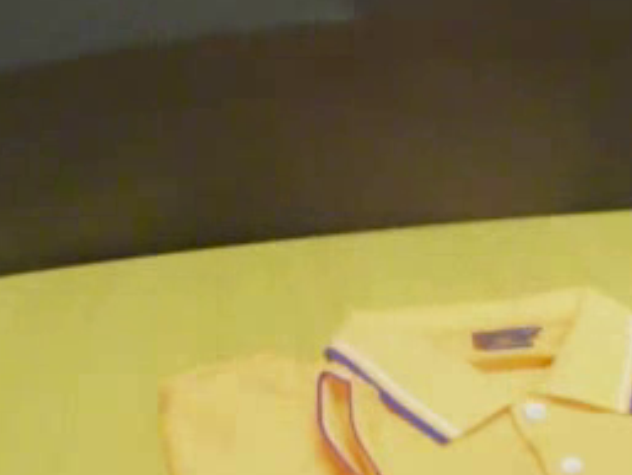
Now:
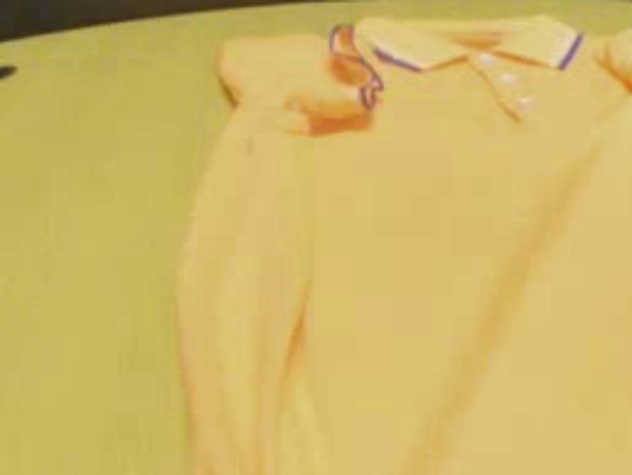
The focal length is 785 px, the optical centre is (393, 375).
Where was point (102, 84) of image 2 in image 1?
[11, 430]
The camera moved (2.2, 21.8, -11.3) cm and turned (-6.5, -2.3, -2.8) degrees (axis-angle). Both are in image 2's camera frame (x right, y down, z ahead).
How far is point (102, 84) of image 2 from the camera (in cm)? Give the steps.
In image 1: (11, 430)
Lens distortion: too large to triangulate
Estimated depth ≈ 50.6 cm
